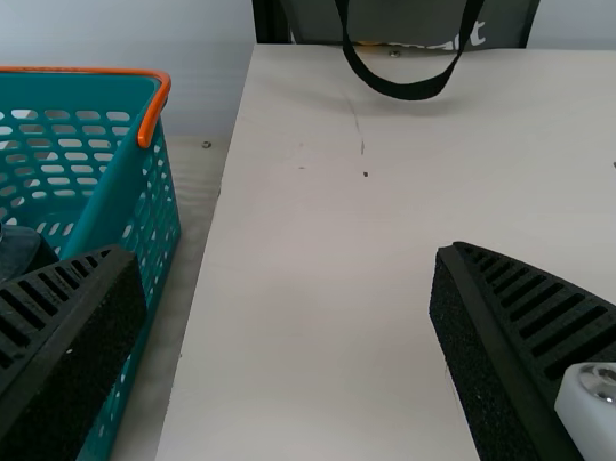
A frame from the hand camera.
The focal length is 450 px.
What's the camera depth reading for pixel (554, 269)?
33.2 centimetres
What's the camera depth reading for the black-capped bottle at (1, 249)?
35.7 centimetres
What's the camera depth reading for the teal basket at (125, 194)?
34.6 centimetres
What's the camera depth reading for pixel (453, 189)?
38.5 centimetres
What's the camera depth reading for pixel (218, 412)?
27.5 centimetres
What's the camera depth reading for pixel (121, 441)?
39.5 centimetres
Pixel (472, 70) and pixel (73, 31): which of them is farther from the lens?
pixel (73, 31)
